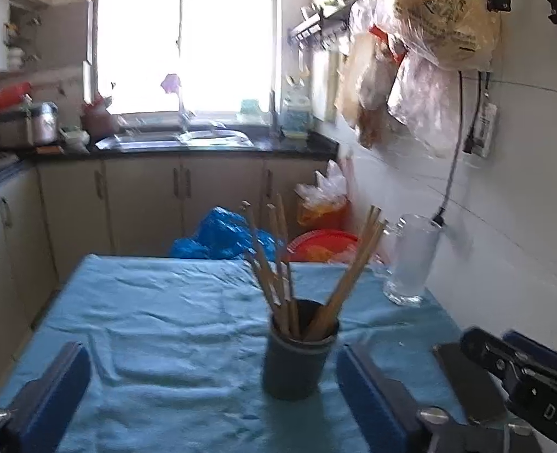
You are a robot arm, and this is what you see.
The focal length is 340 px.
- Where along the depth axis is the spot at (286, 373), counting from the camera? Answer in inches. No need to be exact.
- ~14 inches
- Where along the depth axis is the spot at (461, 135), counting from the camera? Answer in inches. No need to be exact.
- ~27 inches
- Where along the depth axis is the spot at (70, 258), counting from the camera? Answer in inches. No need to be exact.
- ~59 inches
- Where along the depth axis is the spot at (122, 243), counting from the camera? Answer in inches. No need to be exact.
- ~60 inches
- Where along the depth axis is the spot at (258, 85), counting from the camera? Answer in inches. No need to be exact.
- ~77 inches
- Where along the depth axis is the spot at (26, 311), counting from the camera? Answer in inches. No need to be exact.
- ~46 inches
